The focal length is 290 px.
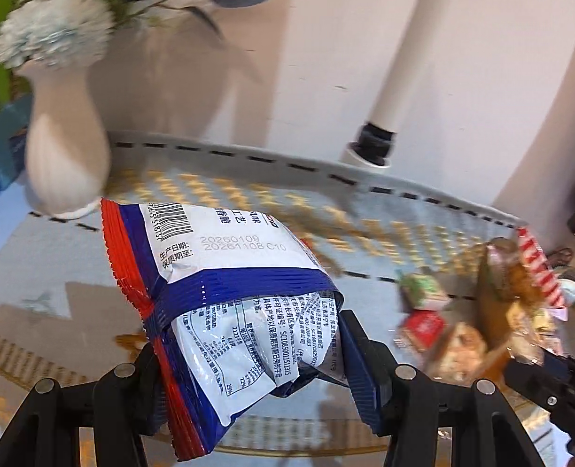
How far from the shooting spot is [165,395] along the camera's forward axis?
7.0cm

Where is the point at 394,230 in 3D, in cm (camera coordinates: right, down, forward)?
(11.8, -0.3, 30.4)

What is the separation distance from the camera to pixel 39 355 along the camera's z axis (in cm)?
14.2

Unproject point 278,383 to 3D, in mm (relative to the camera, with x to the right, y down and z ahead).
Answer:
(-2, 48, 83)

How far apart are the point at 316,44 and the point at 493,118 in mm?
249

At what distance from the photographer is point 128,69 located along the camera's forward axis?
25.7 cm

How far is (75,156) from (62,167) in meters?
0.016

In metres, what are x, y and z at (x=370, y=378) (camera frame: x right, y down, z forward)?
(0.025, 0.041, 0.073)

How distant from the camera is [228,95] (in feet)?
0.954

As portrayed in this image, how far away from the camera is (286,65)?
0.269 meters

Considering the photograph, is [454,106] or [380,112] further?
[454,106]

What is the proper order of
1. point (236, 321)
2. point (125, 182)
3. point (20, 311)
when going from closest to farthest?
point (236, 321) → point (20, 311) → point (125, 182)

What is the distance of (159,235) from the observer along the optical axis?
83 millimetres

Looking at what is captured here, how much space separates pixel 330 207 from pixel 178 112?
206 mm

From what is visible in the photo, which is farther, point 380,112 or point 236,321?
point 380,112

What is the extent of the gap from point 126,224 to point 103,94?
30.6 centimetres

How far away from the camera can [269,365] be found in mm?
82

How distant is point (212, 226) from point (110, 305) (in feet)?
0.554

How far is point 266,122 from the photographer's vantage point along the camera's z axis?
0.314m

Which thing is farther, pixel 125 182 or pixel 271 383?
pixel 125 182

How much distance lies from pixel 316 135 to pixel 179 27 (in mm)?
200

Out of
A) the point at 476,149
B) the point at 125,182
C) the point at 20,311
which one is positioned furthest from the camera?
the point at 476,149

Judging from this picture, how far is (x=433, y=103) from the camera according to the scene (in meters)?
0.288
